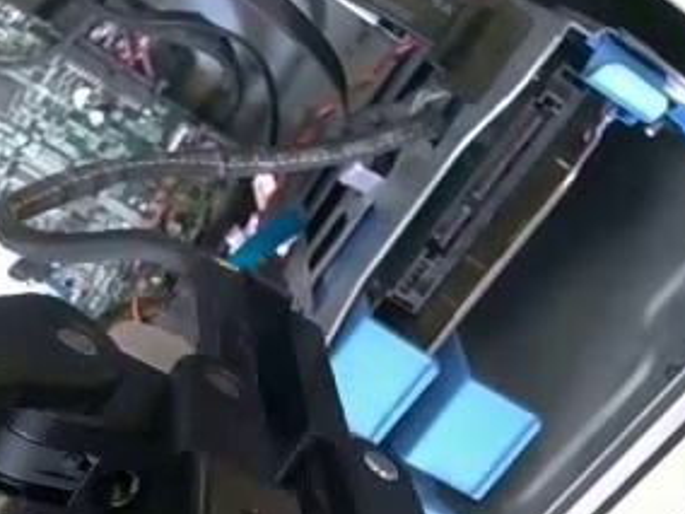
Input: Estimate the true distance between the point located at 502,230 and the spot at pixel 288,447. Use a full sentence.
Output: distance from the point located at 502,230 to the spot at pixel 288,447 is roughly 9.9 cm
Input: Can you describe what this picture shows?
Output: A black gripper is positioned over the open inside of what looks like a computer, with a green circuit board, dark cables and a metal bay with bright blue plastic parts.
Input: nearer the camera? the spot at pixel 288,447 or the spot at pixel 189,54
Use a full sentence.
Output: Of the spot at pixel 288,447 and the spot at pixel 189,54, the shallower in depth is the spot at pixel 288,447.
Input: Which one is less deep in the scene, the spot at pixel 321,218 or the point located at 502,230? Use a full sentence.
Output: Of the spot at pixel 321,218 and the point located at 502,230, the one in front from the camera's view is the point located at 502,230.
Input: which of the spot at pixel 295,136 and the spot at pixel 662,339 does the camera see from farther away
Use a full sentence.
Output: Comparing the spot at pixel 295,136 with the spot at pixel 662,339, the object at greater depth is the spot at pixel 295,136.
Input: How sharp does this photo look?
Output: Somewhat blurry and low in detail
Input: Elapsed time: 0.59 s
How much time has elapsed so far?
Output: The elapsed time is 0.59 s.
